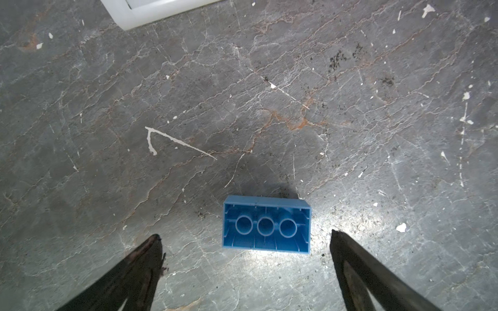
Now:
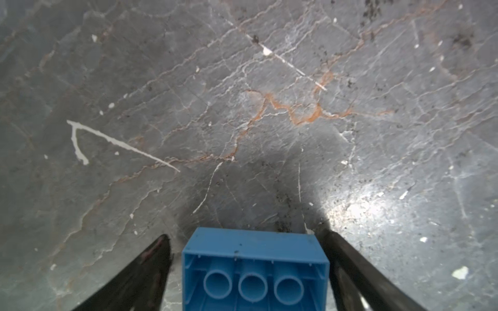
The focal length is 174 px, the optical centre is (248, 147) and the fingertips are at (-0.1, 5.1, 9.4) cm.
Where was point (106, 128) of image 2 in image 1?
[170, 132]
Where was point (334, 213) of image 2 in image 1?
[317, 187]
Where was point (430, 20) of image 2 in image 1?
[368, 70]
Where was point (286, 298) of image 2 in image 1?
[286, 233]
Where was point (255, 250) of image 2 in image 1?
[267, 202]
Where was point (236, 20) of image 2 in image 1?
[254, 68]
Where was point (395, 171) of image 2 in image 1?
[354, 159]
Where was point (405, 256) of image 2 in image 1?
[365, 216]
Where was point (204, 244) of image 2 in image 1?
[236, 199]
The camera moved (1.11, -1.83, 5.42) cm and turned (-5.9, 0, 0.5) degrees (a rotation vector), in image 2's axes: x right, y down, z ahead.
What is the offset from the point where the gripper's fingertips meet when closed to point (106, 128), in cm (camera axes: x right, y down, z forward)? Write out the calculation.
Same point in image 1: (170, 132)
Lens distortion: small
Corrected for the turn = (170, 132) rotated by (5.9, 0, -0.5) degrees = (169, 114)
Shift in x = 169 - 106 = 63 px
Pixels from centre = 169 - 248 = -79 px
Depth = (focal length × move right - pixels from centre × move ahead) / shift = (174 × 1.11 - (-79) × 5.42) / 63 = (193.14 - (-428.18)) / 63 = 621.32 / 63 = 9.9 cm
Right of the camera = (x - centre x) × depth / focal length = (106 - 248) × 9.9 / 174 = -8.1 cm
Down from the camera = (y - centre y) × depth / focal length = (128 - 147) × 9.9 / 174 = -1.1 cm
Offset = (right, down, depth) - fingertips = (-8.1, -1.1, 9.9) - (-0.1, 5.1, 9.4) = (-8.0, -6.2, 0.5) cm
Between the fingers? no
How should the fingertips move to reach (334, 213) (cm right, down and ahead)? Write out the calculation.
Same point in image 1: (317, 187)
Lens distortion: small
Corrected for the turn = (317, 187) rotated by (5.9, 0, -0.5) degrees = (316, 168)
Shift in y = 168 - 213 = -45 px
Pixels from centre = 168 - 147 = 21 px
Depth = (focal length × move down - pixels from centre × move ahead) / shift = (174 × (-1.83) - 21 × 5.42) / (-45) = (-318.42 - 113.82) / (-45) = -432.24 / (-45) = 9.6 cm
Right of the camera ≈ 4.7 cm
Down from the camera ≈ 3.4 cm
Offset = (right, down, depth) - fingertips = (4.7, 3.4, 9.6) - (-0.1, 5.1, 9.4) = (4.8, -1.7, 0.2) cm
Between the fingers? maybe
